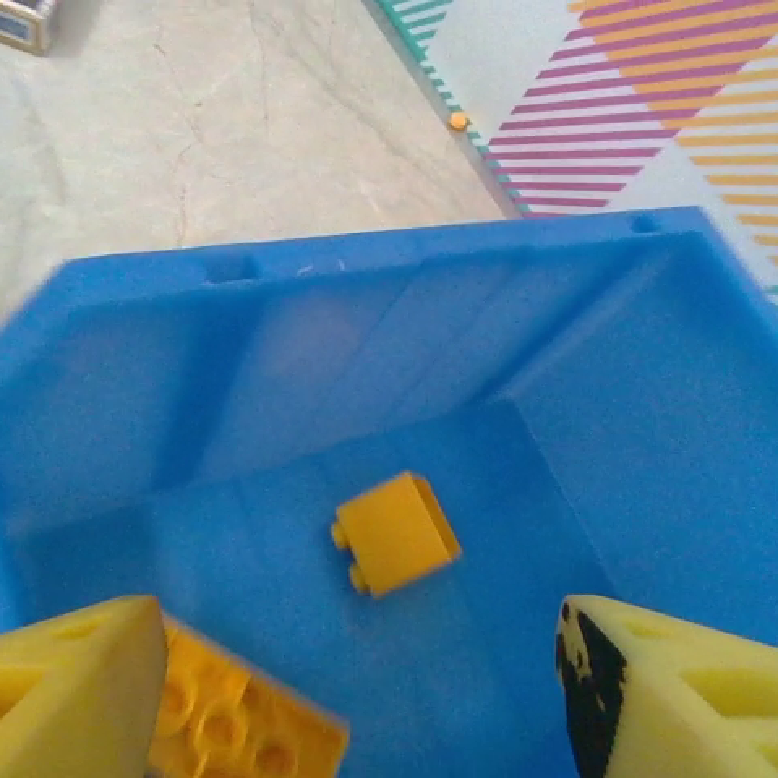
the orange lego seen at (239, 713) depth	168 mm.
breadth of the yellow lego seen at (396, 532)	33 mm.
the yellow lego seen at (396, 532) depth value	211 mm.
